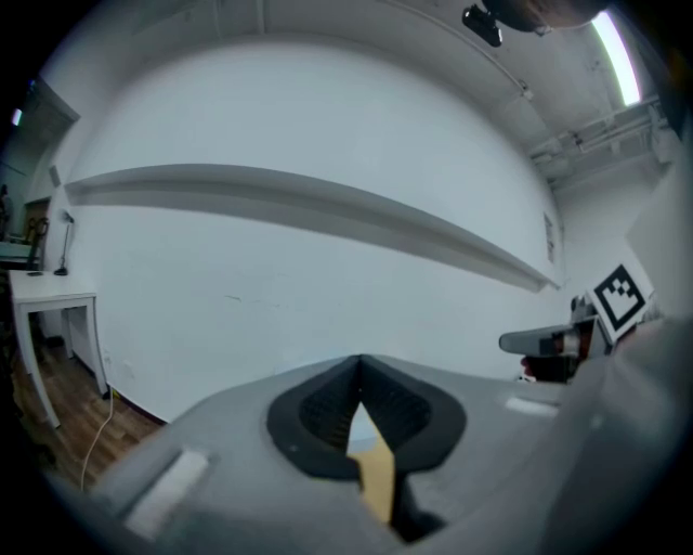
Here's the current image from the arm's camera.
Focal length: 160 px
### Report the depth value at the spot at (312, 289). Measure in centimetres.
66.2 centimetres.

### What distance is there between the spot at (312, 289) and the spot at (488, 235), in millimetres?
Close to 940 millimetres.

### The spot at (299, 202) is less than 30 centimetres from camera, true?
no

